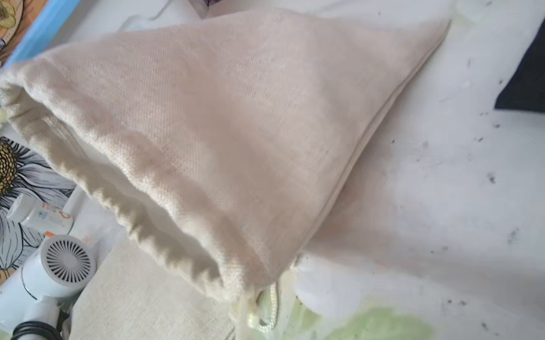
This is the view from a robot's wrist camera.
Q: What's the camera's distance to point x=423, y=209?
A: 17.4 cm
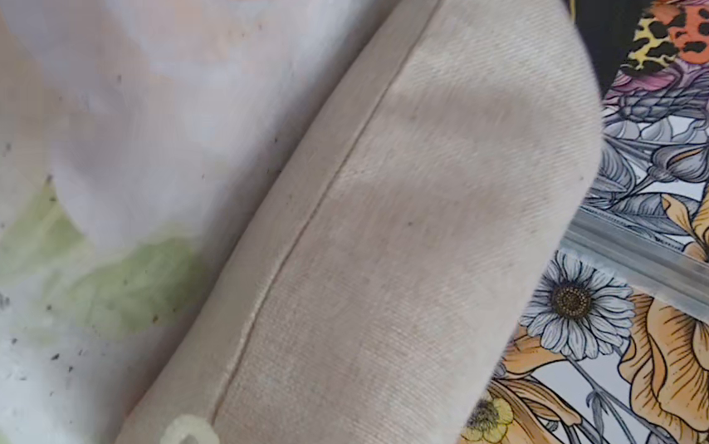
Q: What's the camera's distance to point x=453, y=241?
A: 16.7 cm
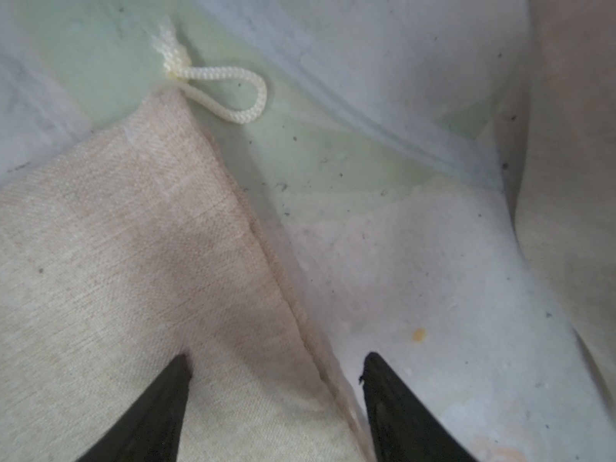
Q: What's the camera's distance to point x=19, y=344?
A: 7.6 cm
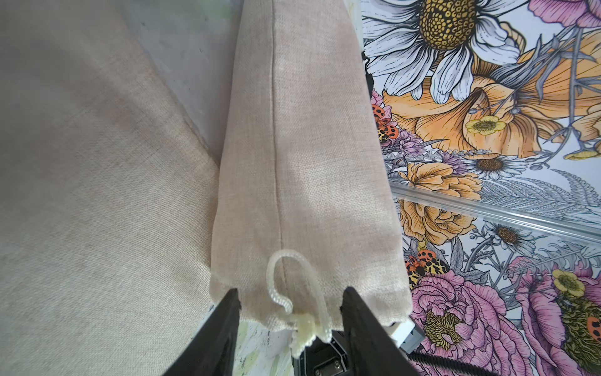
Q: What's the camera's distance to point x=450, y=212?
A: 74.6 cm
